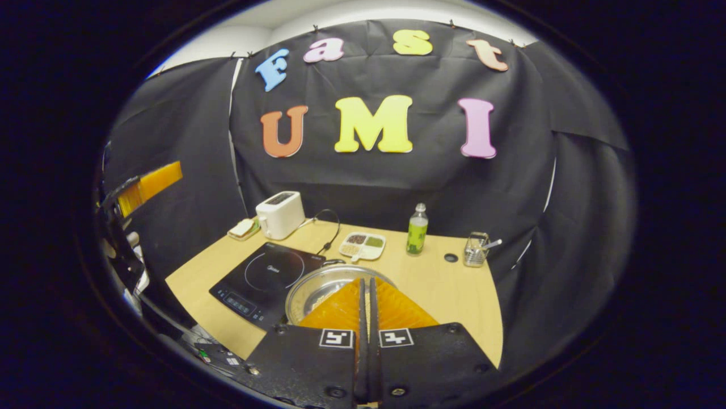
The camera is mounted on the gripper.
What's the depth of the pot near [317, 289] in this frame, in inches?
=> The depth is 17.5 in.
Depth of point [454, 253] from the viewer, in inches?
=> 24.8 in from the camera.
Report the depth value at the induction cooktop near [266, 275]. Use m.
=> That's 0.451 m.
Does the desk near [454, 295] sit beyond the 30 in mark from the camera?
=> no
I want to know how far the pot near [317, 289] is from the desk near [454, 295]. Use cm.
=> Roughly 39.4 cm.
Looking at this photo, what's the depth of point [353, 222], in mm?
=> 953 mm or so.
